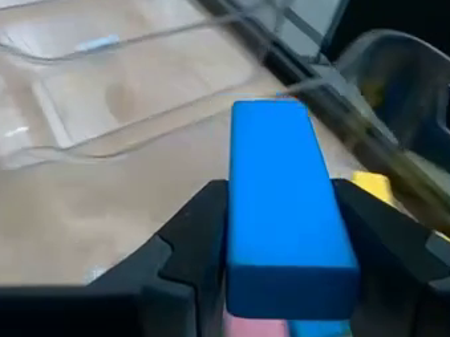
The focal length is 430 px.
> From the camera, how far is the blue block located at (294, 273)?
~77 mm
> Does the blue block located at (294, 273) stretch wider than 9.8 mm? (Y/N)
Y
